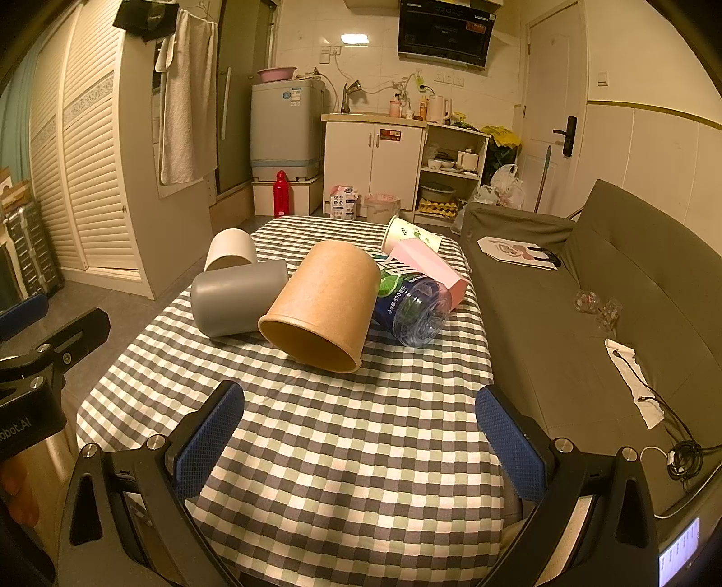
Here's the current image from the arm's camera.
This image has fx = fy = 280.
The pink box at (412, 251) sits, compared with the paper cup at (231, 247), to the right in the photo.
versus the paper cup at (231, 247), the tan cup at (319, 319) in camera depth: closer
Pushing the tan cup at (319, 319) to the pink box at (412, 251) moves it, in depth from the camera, farther
